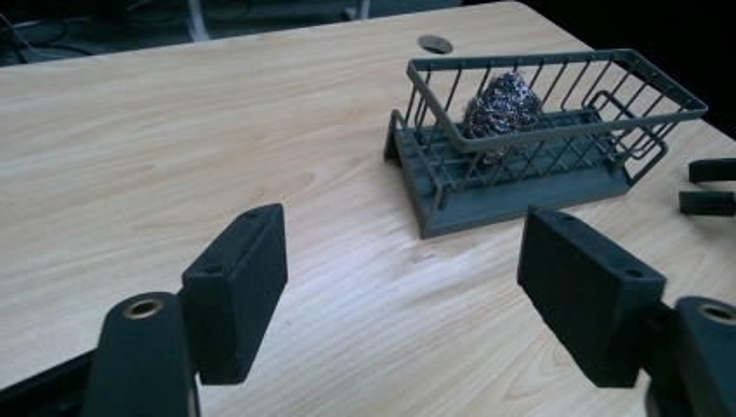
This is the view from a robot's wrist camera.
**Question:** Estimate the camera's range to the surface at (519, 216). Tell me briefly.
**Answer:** It's roughly 331mm from the lens.

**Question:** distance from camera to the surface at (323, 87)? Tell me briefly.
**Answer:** 409mm from the camera.

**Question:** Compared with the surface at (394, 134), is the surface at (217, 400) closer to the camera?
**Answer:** yes

